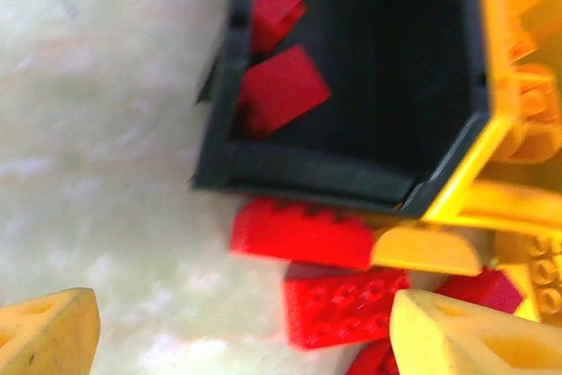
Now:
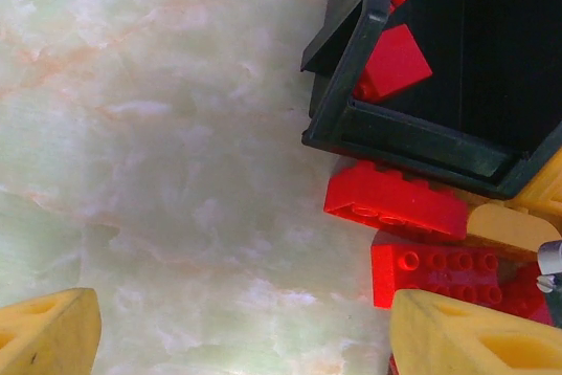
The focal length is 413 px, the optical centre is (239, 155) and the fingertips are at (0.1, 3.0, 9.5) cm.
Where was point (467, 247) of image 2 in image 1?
[378, 274]
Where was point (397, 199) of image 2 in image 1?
[297, 236]
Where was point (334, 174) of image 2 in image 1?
[238, 211]
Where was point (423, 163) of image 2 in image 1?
[323, 195]
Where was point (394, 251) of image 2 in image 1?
[302, 286]
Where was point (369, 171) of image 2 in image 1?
[266, 209]
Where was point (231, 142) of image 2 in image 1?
[124, 191]
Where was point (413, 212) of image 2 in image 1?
[315, 246]
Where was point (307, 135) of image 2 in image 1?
[195, 180]
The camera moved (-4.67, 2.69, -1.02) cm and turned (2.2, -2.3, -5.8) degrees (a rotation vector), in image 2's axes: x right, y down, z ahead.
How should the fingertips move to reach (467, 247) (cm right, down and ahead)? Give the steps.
Match in image 1: (378, 274)
Lens distortion: small
Without the rotation = (378, 274) rotated by (-2.2, 2.3, 5.8) degrees = (385, 308)
Disparity in x = 385 − 467 = -82 px
Pixels from centre = 385 − 239 = 146 px
Depth = (focal length × move right − pixels from centre × move ahead) / disparity = (413 × (-4.67) − 146 × (-1.02)) / (-82) = (-1928.71 − (-148.92)) / (-82) = -1779.79 / (-82) = 21.7 cm
Right of the camera = (x − centre x) × depth / focal length = (467 − 239) × 21.7 / 413 = 12.0 cm
Down from the camera = (y − centre y) × depth / focal length = (247 − 155) × 21.7 / 413 = 4.8 cm
From the fingertips = (right, down, depth) − fingertips = (12.0, 4.8, 21.7) − (0.1, 3.0, 9.5) = (11.9, 1.8, 12.2) cm
Between the fingers? no
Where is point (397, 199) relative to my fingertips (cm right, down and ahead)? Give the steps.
Match in image 1: (297, 236)
Lens distortion: small
Without the rotation = (297, 236) rotated by (-2.2, 2.3, 5.8) degrees = (305, 260)
Disparity in x = 305 − 397 = -92 px
Pixels from centre = 305 − 239 = 66 px
Depth = (focal length × move right − pixels from centre × move ahead) / disparity = (413 × (-4.67) − 66 × (-1.02)) / (-92) = (-1928.71 − (-67.32)) / (-92) = -1861.39 / (-92) = 20.2 cm
Right of the camera = (x − centre x) × depth / focal length = (397 − 239) × 20.2 / 413 = 7.7 cm
Down from the camera = (y − centre y) × depth / focal length = (199 − 155) × 20.2 / 413 = 2.2 cm
From the fingertips = (right, down, depth) − fingertips = (7.7, 2.2, 20.2) − (0.1, 3.0, 9.5) = (7.6, -0.8, 10.7) cm
Between the fingers? no
